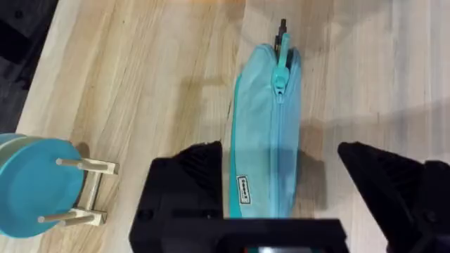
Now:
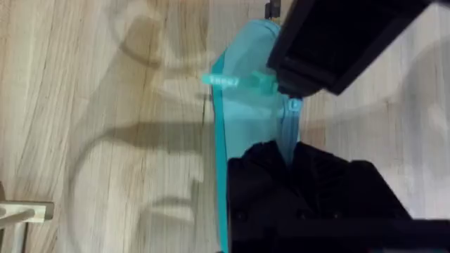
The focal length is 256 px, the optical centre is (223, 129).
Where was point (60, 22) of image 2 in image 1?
[138, 43]
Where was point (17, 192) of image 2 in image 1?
[98, 154]
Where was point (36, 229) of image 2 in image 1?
[107, 180]
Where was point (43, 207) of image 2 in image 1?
[113, 164]
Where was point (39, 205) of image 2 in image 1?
[110, 163]
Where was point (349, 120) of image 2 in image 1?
[343, 126]
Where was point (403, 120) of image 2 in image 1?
[392, 129]
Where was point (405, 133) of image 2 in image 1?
[392, 140]
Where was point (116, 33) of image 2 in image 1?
[173, 51]
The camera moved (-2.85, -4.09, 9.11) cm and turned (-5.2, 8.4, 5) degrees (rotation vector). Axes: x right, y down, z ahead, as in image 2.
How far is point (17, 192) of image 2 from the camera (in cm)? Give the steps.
Same point in image 1: (98, 154)
Lens distortion: small
Without the rotation = (98, 154) rotated by (5.2, -8.4, -5) degrees = (51, 145)
Disparity in y = 145 − 192 = -47 px
Pixels from centre = 145 − 129 = 16 px
Depth = (focal length × move down − pixels from centre × move ahead) / disparity = (256 × (-4.09) − 16 × 9.11) / (-47) = (-1047.04 − 145.76) / (-47) = -1192.8 / (-47) = 25.4 cm
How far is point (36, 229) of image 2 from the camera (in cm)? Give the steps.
Same point in image 1: (107, 180)
Lens distortion: small
Without the rotation = (107, 180) rotated by (5.2, -8.4, -5) degrees = (65, 172)
Disparity in y = 172 − 229 = -57 px
Pixels from centre = 172 − 129 = 43 px
Depth = (focal length × move down − pixels from centre × move ahead) / disparity = (256 × (-4.09) − 43 × 9.11) / (-57) = (-1047.04 − 391.73) / (-57) = -1438.77 / (-57) = 25.2 cm
